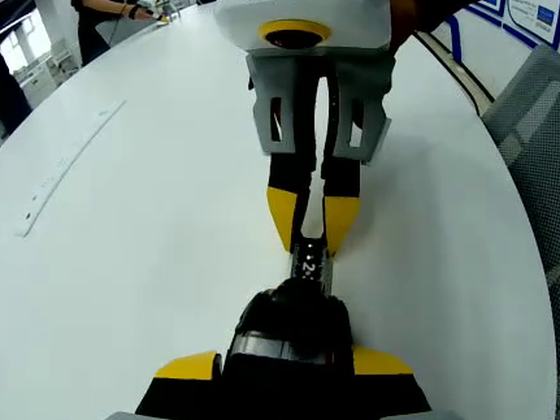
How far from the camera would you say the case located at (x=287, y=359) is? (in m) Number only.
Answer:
0.072
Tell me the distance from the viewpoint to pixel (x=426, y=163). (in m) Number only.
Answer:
0.247
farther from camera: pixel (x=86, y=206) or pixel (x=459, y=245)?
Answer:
pixel (x=86, y=206)
